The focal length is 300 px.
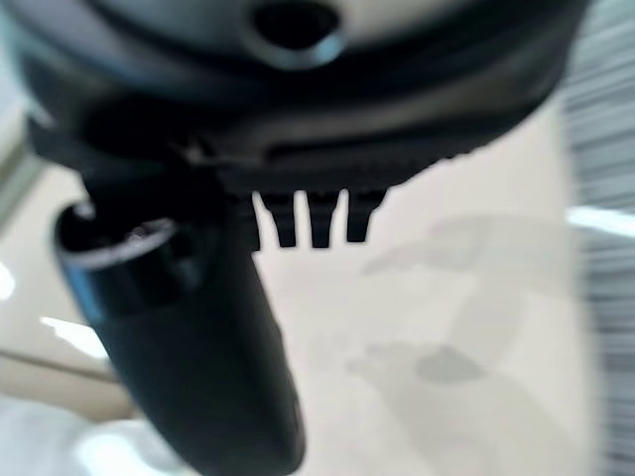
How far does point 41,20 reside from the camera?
4.1 cm

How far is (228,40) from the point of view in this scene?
44 millimetres

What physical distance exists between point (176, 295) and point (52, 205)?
0.66 meters

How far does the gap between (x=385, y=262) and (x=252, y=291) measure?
27.7 cm

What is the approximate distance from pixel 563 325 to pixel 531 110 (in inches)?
8.70

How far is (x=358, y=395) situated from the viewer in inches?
11.31

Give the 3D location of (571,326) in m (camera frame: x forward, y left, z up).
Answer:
(0.211, -0.179, -0.055)

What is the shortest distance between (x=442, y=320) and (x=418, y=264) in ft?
0.21

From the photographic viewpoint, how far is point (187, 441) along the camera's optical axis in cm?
7.6

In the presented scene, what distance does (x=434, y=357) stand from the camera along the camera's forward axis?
25.7 centimetres

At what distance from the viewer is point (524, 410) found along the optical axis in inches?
8.06

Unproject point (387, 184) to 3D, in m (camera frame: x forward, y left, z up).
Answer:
(0.083, -0.020, 0.018)

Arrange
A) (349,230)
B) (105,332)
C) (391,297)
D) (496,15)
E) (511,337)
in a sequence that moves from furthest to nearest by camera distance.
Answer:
(391,297), (511,337), (349,230), (105,332), (496,15)

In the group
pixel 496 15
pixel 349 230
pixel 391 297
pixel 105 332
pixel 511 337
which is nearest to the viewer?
pixel 496 15

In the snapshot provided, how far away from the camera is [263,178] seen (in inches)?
2.93

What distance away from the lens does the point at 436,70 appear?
0.05m

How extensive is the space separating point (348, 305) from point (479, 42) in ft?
1.03

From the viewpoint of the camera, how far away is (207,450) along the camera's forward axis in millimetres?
78

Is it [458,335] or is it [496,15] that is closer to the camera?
[496,15]

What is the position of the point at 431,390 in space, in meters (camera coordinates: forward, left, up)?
(0.247, -0.094, -0.117)

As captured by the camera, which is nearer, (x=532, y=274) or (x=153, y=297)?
(x=153, y=297)

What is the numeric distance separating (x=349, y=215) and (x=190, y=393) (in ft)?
0.28
